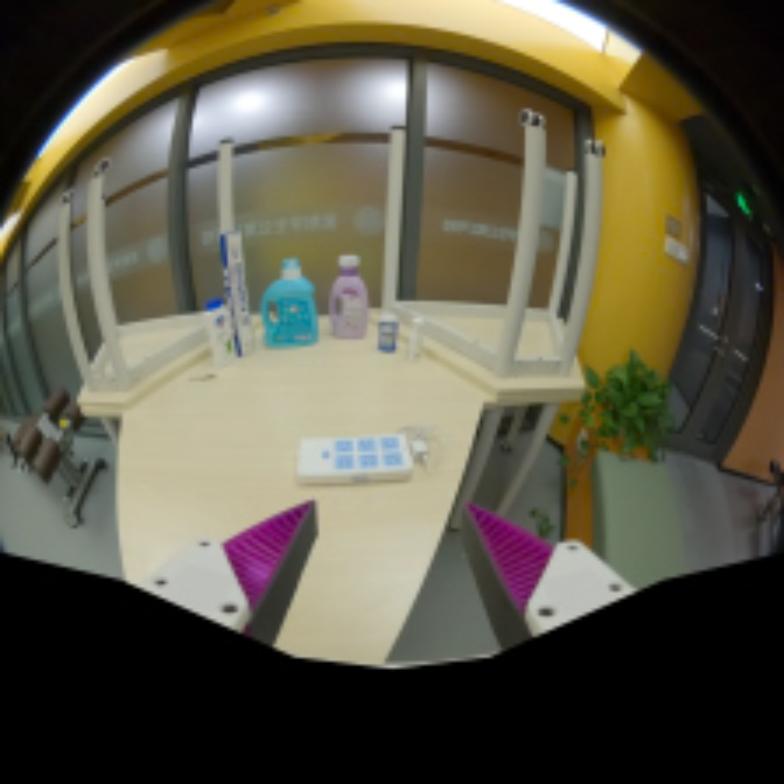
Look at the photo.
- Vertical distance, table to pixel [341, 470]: 29 millimetres
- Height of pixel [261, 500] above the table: 0 millimetres
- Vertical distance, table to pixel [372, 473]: 26 millimetres
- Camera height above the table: 434 millimetres
